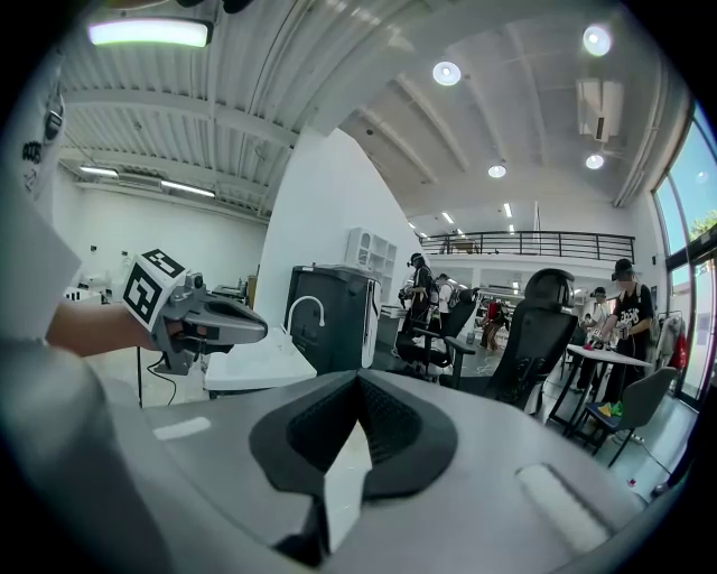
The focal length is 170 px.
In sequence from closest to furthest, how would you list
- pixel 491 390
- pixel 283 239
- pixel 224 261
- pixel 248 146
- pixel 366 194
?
1. pixel 491 390
2. pixel 283 239
3. pixel 248 146
4. pixel 366 194
5. pixel 224 261

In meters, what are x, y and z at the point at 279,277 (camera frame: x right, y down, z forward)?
(-0.632, -0.082, 1.292)

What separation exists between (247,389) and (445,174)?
7683mm

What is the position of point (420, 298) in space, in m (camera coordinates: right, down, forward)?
(0.835, 0.148, 2.152)

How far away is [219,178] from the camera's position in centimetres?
216.3

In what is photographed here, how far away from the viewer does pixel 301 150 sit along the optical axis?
1.213m

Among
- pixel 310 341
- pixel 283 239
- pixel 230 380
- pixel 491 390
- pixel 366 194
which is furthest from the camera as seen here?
pixel 366 194

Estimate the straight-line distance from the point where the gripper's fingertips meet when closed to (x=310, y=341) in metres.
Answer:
1.100

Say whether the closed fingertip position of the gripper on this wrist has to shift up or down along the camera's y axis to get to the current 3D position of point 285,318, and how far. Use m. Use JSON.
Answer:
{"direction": "down", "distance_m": 0.201}

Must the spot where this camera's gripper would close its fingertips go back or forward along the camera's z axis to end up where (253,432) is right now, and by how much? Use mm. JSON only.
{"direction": "back", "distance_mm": 63}

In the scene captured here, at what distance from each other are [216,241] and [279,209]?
132.06 inches

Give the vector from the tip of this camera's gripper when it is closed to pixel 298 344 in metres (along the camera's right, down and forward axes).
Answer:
(-0.424, 0.364, 1.055)

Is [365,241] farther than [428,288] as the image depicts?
Yes

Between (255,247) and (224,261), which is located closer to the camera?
(224,261)

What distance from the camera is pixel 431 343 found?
1.461 meters

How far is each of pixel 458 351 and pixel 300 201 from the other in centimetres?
159.5

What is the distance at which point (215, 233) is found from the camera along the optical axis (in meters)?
3.181

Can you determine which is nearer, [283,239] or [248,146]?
[283,239]

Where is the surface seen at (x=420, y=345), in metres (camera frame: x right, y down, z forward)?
(0.584, 0.540, 1.463)

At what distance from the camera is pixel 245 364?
0.634 meters

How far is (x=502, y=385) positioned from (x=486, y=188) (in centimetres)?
652.5

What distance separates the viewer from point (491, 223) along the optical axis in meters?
5.342

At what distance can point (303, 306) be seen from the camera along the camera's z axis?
1.191 m

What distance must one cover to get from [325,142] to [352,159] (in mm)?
1443

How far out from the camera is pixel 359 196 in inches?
101.84

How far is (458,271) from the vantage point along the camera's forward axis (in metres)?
5.239

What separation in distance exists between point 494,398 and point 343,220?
8.268ft
